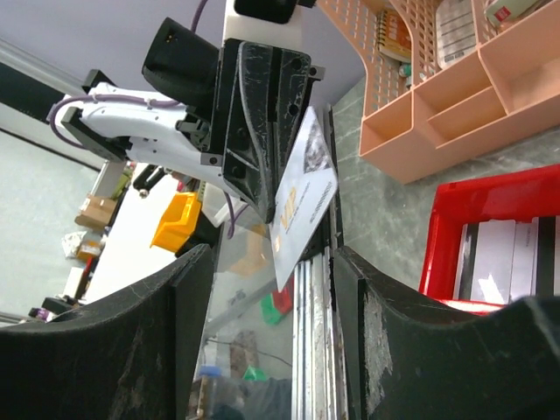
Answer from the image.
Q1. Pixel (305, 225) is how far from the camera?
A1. I'd say 15 cm.

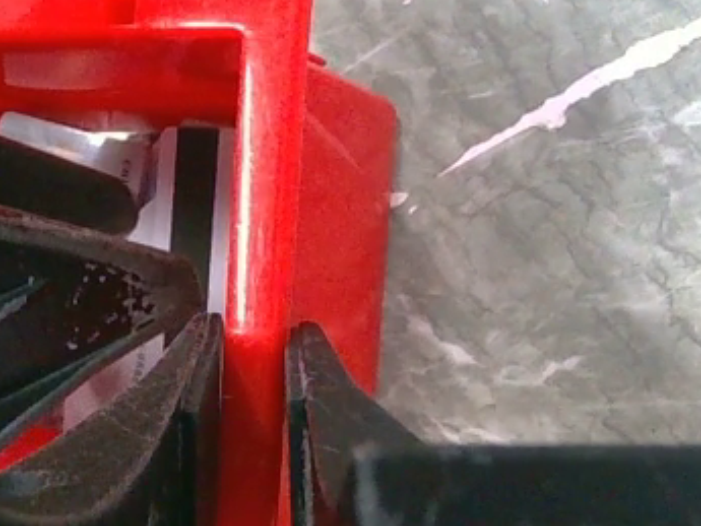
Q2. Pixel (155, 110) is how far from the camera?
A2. I'd say 18 cm.

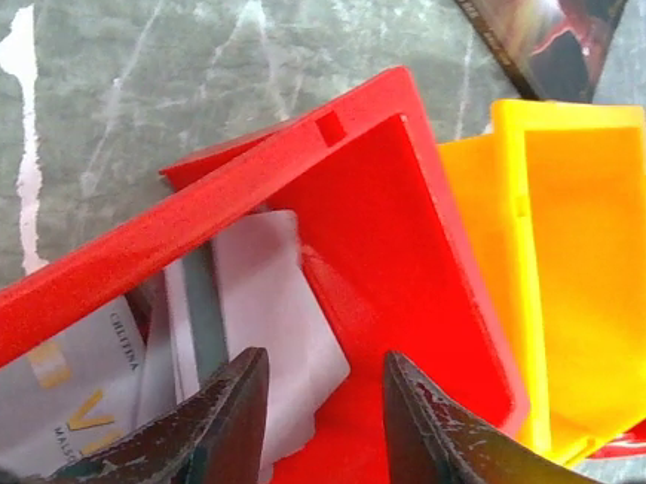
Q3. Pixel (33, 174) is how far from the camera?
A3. I'd say 17 cm.

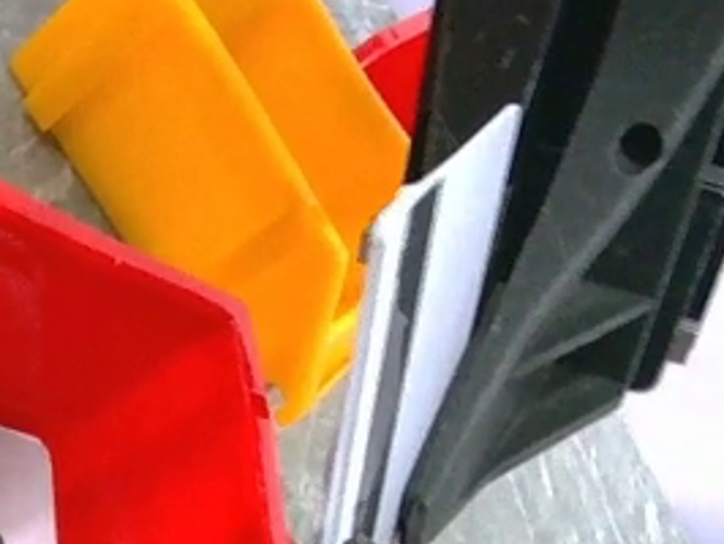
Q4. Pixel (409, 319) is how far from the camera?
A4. I'd say 15 cm.

